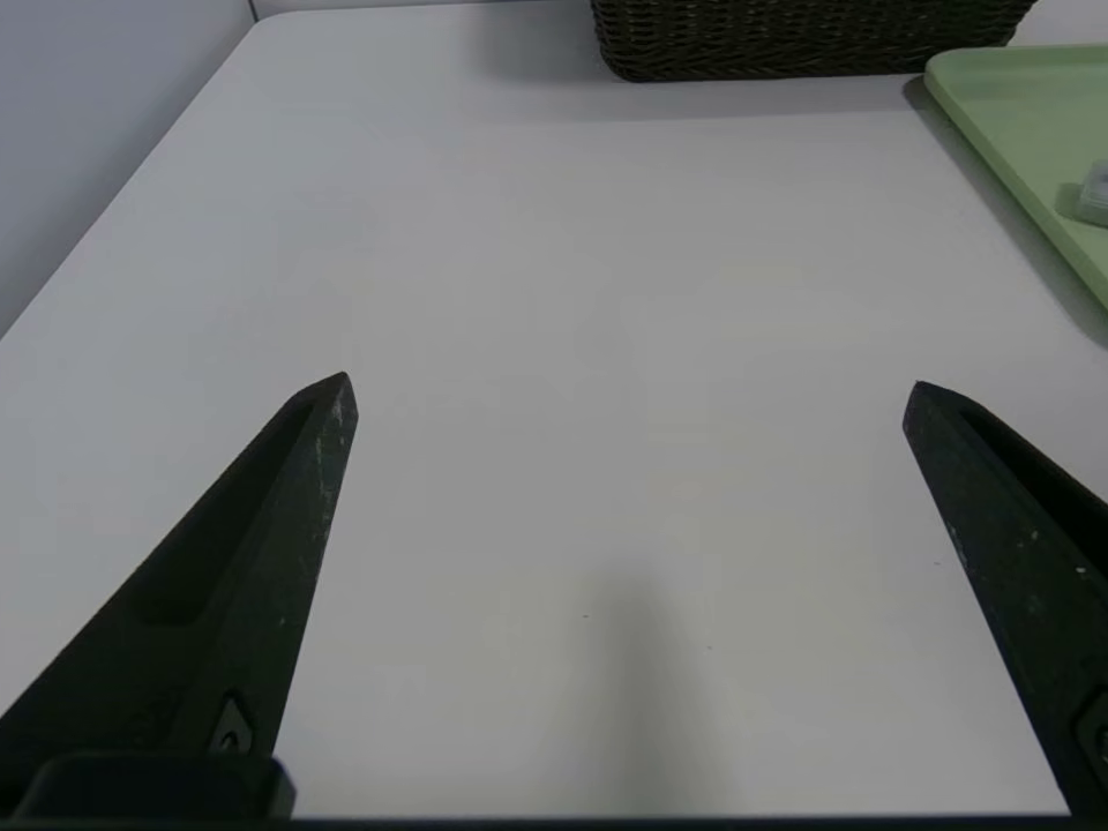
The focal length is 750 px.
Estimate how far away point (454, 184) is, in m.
0.362
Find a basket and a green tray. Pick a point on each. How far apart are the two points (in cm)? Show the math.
Basket: pixel (668, 38), depth ≈ 41.4 cm
Green tray: pixel (1058, 107), depth ≈ 38.9 cm
Difference across the image ≈ 20.9 cm
Depth difference = 41.4 − 38.9 = 2.5 cm
Distance = √(difference across the image² + depth difference²) = √(20.9² + 2.5²) = 21.0 cm
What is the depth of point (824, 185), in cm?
34.8
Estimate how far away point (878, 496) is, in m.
0.223
